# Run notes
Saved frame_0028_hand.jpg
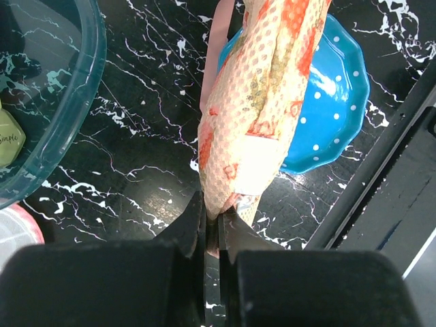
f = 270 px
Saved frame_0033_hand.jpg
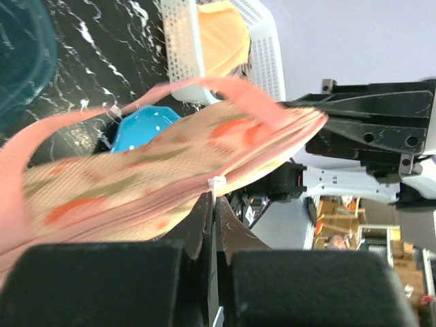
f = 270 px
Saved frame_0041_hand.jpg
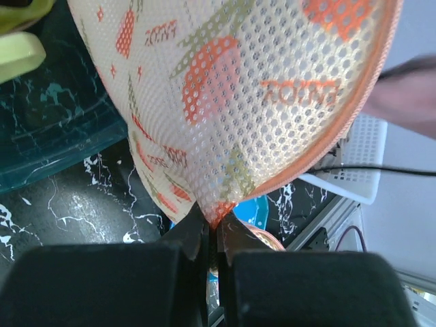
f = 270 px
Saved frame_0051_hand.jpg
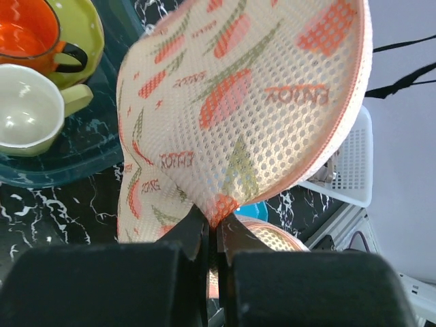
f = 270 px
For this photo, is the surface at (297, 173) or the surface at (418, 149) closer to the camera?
surface at (297, 173)
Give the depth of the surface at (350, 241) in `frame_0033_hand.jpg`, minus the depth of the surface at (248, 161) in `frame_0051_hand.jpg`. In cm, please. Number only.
327.8
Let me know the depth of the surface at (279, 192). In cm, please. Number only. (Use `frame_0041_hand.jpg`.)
53.8
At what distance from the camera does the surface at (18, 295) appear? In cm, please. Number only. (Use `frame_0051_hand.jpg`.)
3.0
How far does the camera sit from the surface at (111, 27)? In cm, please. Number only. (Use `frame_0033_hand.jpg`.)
39.9
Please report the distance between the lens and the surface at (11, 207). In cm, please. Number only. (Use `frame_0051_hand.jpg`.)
33.3
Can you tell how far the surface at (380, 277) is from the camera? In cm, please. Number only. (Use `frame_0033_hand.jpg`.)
3.2
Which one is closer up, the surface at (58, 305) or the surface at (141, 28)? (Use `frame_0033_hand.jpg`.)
surface at (58, 305)
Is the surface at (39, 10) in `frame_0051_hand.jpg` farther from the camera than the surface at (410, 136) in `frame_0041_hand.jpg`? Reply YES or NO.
NO
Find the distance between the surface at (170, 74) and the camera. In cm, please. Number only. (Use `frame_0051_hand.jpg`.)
13.3
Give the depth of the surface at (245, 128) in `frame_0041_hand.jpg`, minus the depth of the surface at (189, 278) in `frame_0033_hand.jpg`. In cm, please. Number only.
5.3
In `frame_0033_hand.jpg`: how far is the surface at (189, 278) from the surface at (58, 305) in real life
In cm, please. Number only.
2.1
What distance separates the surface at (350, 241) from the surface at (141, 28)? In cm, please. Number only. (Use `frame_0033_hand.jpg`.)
364.6
